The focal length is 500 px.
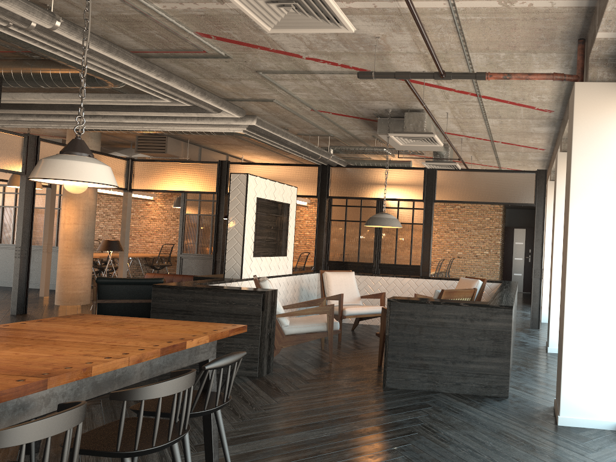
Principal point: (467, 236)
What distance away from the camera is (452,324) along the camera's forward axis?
15.0 feet

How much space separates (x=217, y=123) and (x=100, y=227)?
38.9 feet

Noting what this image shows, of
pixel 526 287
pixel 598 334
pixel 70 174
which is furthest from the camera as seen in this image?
pixel 526 287

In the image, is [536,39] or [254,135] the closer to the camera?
[536,39]

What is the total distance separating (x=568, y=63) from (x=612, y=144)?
1227 mm

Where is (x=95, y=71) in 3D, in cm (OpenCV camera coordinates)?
(-338, -149, 455)

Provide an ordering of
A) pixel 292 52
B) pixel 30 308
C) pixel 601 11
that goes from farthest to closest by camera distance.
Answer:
pixel 30 308 → pixel 292 52 → pixel 601 11

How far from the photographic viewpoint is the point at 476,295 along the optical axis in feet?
23.2

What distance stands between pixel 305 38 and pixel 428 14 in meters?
1.24

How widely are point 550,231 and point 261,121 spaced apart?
17.8 ft

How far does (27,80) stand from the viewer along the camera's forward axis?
16.3 feet

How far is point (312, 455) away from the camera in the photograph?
311cm

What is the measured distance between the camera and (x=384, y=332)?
5.45 metres

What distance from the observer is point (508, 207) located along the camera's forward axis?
15.7 metres

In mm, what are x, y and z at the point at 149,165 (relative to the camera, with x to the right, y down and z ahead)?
(-6067, -1344, 9564)

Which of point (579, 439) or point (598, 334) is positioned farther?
point (598, 334)

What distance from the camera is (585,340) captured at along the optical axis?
12.6 ft

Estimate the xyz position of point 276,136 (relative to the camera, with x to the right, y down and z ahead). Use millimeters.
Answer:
(-2614, -1368, 6862)

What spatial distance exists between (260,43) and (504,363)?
3.66 meters

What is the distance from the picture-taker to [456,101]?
6093 millimetres

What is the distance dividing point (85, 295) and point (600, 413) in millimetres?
9330

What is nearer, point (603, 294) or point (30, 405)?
point (30, 405)

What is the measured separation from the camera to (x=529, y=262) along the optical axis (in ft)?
52.2
